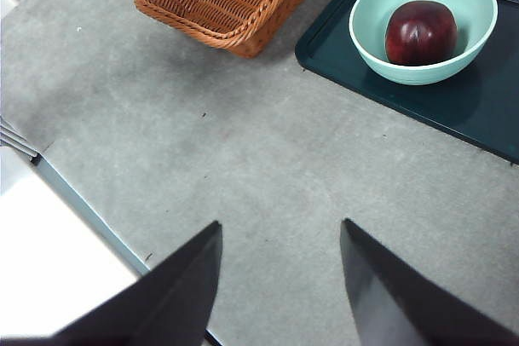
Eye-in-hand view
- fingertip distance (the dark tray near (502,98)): 29.4 centimeters.
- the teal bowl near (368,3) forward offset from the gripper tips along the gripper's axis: 28.9 centimeters.
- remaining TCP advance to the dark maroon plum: 23.4 centimeters.
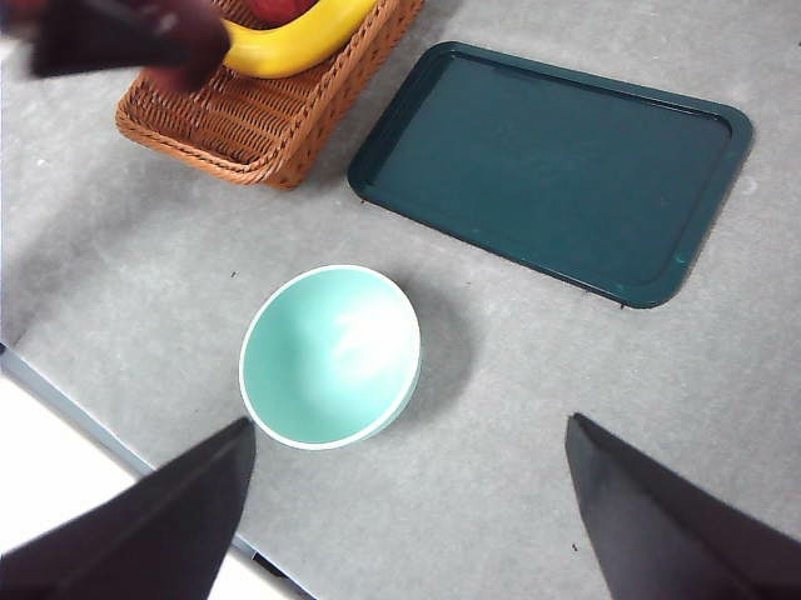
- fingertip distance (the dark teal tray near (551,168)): 33.7 centimeters.
